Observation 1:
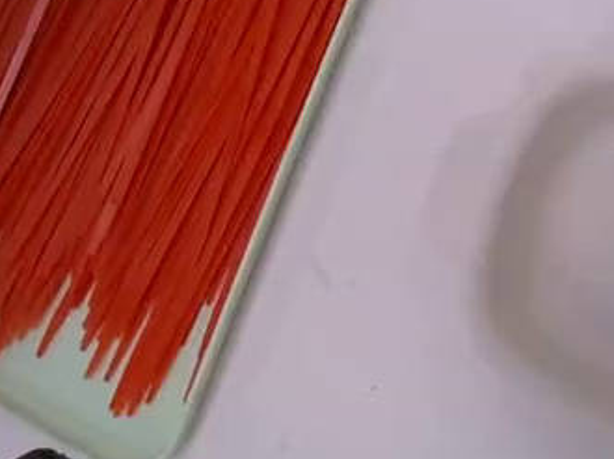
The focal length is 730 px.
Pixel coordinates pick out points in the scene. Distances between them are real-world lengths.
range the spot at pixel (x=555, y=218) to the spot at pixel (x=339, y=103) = 121 millimeters
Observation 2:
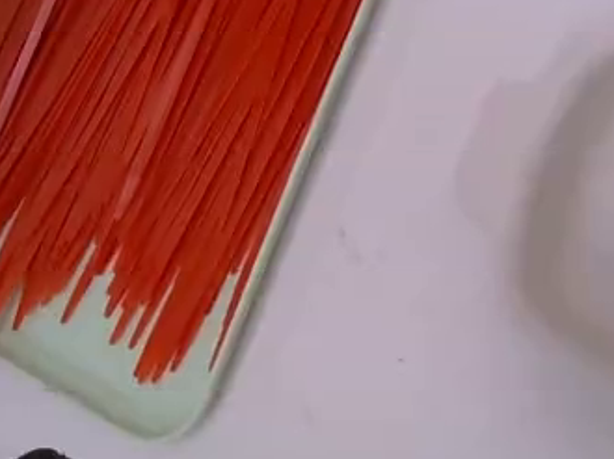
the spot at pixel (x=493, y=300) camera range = 312 millimeters
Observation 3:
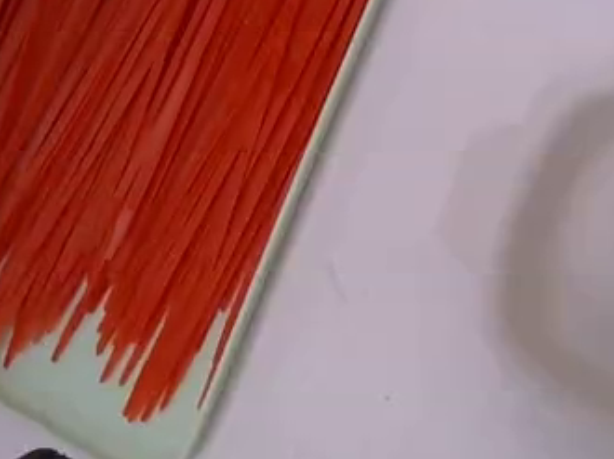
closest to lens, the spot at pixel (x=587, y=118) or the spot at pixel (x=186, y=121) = the spot at pixel (x=587, y=118)
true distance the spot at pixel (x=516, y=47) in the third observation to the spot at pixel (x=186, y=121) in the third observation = 173 millimeters
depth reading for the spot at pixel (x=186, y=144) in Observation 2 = 381 millimeters
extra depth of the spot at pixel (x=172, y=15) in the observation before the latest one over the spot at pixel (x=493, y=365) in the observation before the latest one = 82 millimeters
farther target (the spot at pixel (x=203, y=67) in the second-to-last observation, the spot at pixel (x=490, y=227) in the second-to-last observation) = the spot at pixel (x=203, y=67) in the second-to-last observation
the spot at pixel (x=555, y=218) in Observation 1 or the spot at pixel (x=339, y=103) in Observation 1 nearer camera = the spot at pixel (x=555, y=218) in Observation 1
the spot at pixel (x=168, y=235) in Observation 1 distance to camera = 383 millimeters
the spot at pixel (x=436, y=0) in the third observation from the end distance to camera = 350 millimeters
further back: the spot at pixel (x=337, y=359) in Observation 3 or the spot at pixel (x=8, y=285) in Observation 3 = the spot at pixel (x=8, y=285) in Observation 3
